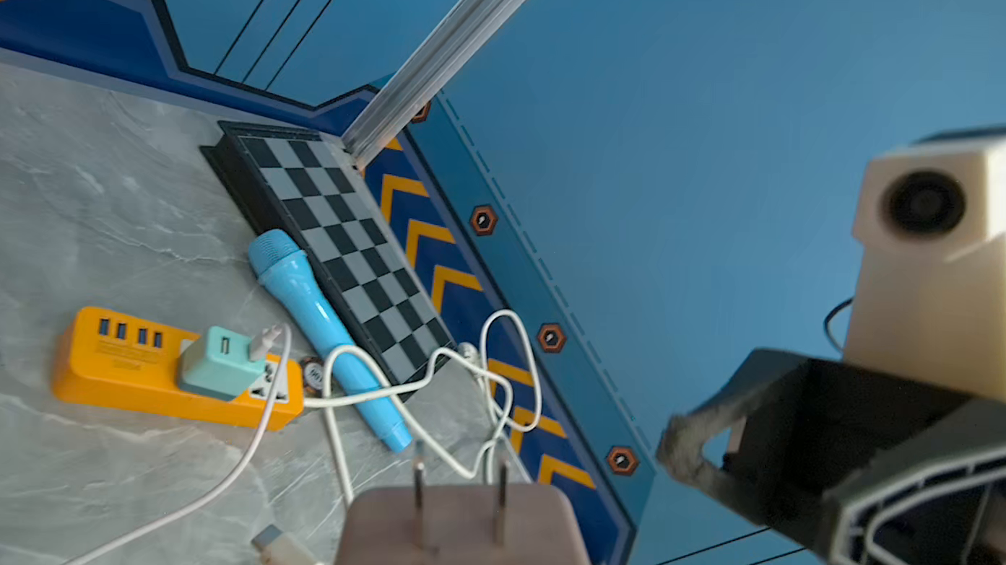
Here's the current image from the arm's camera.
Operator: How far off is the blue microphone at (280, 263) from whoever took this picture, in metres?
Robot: Around 0.442 m.
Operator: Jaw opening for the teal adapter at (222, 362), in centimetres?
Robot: Around 5.4 cm.
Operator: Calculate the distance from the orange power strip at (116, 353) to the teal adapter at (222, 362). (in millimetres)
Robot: Around 64 mm.
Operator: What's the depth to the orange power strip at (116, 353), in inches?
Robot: Around 11.9 in.
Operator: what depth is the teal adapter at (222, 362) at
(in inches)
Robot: Around 12.1 in.
